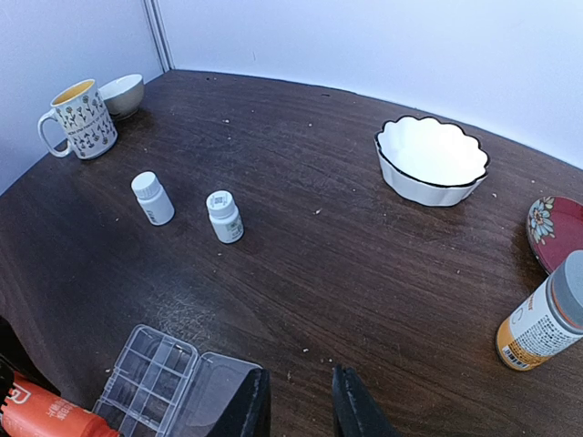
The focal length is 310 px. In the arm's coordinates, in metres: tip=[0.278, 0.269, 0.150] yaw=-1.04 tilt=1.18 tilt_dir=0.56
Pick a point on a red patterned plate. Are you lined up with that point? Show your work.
Red patterned plate: pixel (556, 218)
Spot straight below the gripper: (314, 422)
Offset right in the image ≈ 0.310 m
Offset up in the image ≈ 0.173 m
Image right, in the arm's axes = (cos(yaw), sin(yaw)) = (cos(-1.04), sin(-1.04)) = (0.506, -0.862)
Image up, in the arm's axes = (-sin(yaw), cos(yaw)) = (0.862, 0.506)
Move = offset right × image right + offset up × image up = 0.310 × (0.506, -0.862) + 0.173 × (0.862, 0.506) = (0.306, -0.180) m
Goal = tip + move = (0.278, 0.269) + (0.306, -0.180) = (0.584, 0.089) m
Length of the move = √(0.306² + (-0.180)²) = 0.355 m
Lined up (within 0.02 m)? 0.355 ≥ 0.02, so no
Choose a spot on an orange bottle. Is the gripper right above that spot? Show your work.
Orange bottle: pixel (59, 416)
Spot straight below the gripper: (314, 422)
Offset right in the image ≈ -0.166 m
Offset up in the image ≈ -0.029 m
Image right, in the arm's axes = (cos(yaw), sin(yaw)) = (cos(-1.04), sin(-1.04)) = (0.506, -0.862)
Image up, in the arm's axes = (-sin(yaw), cos(yaw)) = (0.862, 0.506)
Move = offset right × image right + offset up × image up = -0.166 × (0.506, -0.862) + (-0.029) × (0.862, 0.506) = (-0.109, 0.128) m
Goal = tip + move = (0.278, 0.269) + (-0.109, 0.128) = (0.169, 0.397) m
Length of the move = √((-0.109)² + 0.128²) = 0.168 m
Lined up (within 0.02 m)? 0.168 ≥ 0.02, so no
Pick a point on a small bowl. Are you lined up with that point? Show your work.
Small bowl: pixel (434, 164)
Spot straight below the gripper: (314, 422)
Offset right in the image ≈ 0.164 m
Offset up in the image ≈ 0.273 m
Image right, in the arm's axes = (cos(yaw), sin(yaw)) = (cos(-1.04), sin(-1.04)) = (0.506, -0.862)
Image up, in the arm's axes = (-sin(yaw), cos(yaw)) = (0.862, 0.506)
Move = offset right × image right + offset up × image up = 0.164 × (0.506, -0.862) + 0.273 × (0.862, 0.506) = (0.318, -0.003) m
Goal = tip + move = (0.278, 0.269) + (0.318, -0.003) = (0.596, 0.266) m
Length of the move = √(0.318² + (-0.003)²) = 0.318 m
Lined up (within 0.02 m)? 0.318 ≥ 0.02, so no
